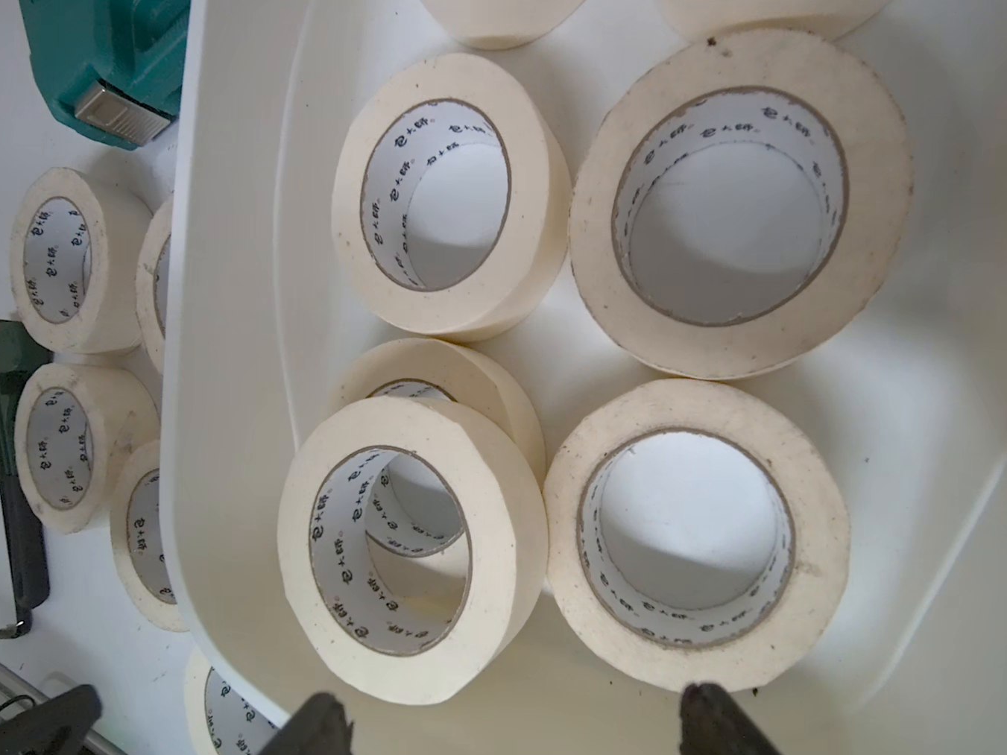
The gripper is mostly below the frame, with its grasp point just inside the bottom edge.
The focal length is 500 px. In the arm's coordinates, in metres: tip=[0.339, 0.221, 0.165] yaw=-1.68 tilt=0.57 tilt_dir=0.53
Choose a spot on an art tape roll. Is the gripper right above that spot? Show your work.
Art tape roll: pixel (770, 88)
Spot straight below the gripper: (616, 553)
Offset right in the picture ≈ 0.057 m
Offset up in the picture ≈ 0.164 m
Picture right, in the arm's axes = (cos(yaw), sin(yaw)) = (cos(-1.68), sin(-1.68)) = (-0.109, -0.994)
Picture up, in the arm's axes = (-sin(yaw), cos(yaw)) = (0.994, -0.109)
Move = offset right × picture right + offset up × picture up = 0.057 × (-0.109, -0.994) + 0.164 × (0.994, -0.109) = (0.157, -0.075) m
Goal = tip + move = (0.339, 0.221) + (0.157, -0.075) = (0.496, 0.146) m
Distance to move = √(0.157² + (-0.075)²) = 0.174 m
Lined up (within 0.02 m)? 0.174 ≥ 0.02, so no
